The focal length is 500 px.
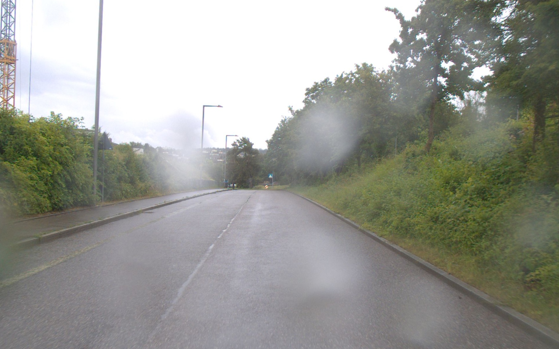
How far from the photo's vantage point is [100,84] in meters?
19.1

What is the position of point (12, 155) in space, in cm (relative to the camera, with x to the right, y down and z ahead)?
(-785, -52, 1469)

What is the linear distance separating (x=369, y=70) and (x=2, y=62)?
33.3 metres

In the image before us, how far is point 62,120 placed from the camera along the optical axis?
17.6m

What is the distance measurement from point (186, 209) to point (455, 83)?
40.4 feet

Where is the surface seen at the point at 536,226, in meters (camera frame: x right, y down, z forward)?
(3.51, 0.67, 6.85)

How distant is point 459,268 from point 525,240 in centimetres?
115

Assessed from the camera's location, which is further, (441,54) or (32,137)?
(441,54)

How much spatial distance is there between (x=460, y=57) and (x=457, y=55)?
16 centimetres

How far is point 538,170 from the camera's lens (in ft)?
28.5

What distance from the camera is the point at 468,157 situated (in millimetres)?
12936

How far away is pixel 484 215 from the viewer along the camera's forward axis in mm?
8307

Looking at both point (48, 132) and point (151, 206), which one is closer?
point (48, 132)

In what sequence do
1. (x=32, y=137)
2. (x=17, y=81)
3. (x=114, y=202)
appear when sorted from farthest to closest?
1. (x=17, y=81)
2. (x=114, y=202)
3. (x=32, y=137)

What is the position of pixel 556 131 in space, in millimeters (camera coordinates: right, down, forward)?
(5327, -790, 9664)

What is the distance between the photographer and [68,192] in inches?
656

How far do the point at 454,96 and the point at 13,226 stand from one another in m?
17.3

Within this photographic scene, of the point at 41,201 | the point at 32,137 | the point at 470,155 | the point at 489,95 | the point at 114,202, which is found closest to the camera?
the point at 489,95

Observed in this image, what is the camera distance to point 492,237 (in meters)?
7.95

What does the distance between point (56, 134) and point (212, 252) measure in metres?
9.69

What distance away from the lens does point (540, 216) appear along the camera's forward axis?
718cm

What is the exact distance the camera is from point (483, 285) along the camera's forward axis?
21.3 feet

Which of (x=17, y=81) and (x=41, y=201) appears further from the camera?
(x=17, y=81)
